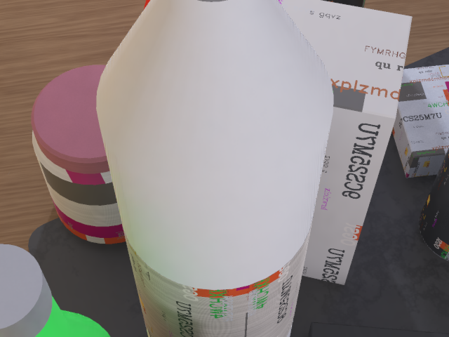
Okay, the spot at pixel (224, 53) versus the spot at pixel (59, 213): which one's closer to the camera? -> The spot at pixel (224, 53)
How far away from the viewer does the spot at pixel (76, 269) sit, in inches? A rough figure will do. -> 20 inches
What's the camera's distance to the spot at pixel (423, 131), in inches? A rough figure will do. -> 21 inches
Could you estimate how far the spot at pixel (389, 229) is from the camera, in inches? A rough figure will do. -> 21 inches
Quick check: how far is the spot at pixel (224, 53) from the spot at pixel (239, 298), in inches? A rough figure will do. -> 5 inches
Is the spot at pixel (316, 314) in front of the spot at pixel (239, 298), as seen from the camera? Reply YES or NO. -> NO
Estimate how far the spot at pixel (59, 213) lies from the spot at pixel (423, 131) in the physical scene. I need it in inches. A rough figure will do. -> 10 inches
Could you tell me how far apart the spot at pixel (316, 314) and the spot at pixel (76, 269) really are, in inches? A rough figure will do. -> 6 inches
